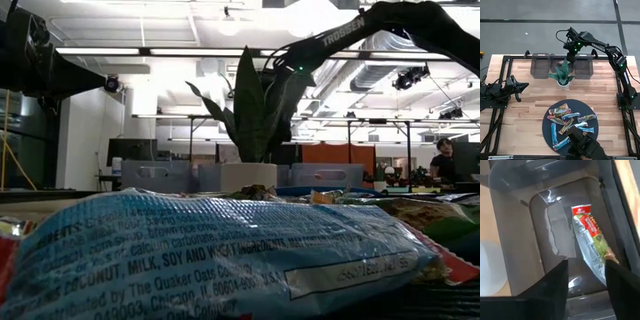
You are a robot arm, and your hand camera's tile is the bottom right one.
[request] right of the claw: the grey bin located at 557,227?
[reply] no
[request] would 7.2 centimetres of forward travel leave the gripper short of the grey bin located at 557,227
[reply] yes
